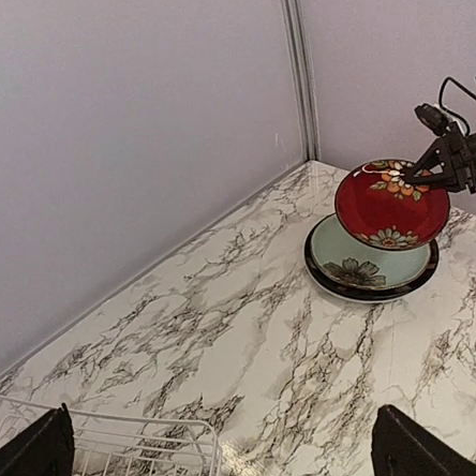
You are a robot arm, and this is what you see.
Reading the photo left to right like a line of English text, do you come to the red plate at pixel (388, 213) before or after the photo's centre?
after
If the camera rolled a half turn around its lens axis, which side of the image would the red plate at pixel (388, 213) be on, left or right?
left
